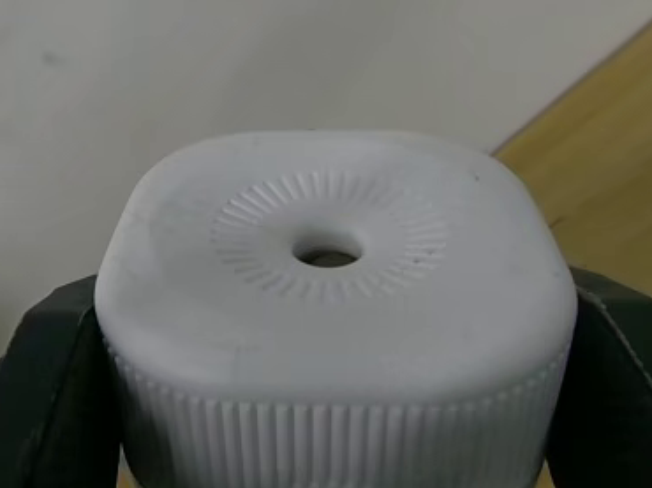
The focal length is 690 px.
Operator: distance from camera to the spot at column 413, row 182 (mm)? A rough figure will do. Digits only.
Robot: 96
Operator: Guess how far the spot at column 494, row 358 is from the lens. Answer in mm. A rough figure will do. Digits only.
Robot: 69
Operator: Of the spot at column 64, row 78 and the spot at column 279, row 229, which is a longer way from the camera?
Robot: spot at column 64, row 78
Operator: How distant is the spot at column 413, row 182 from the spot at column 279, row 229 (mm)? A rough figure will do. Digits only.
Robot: 21
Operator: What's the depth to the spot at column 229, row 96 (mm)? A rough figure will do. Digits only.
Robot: 225
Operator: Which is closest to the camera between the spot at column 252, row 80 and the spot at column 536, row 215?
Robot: spot at column 536, row 215
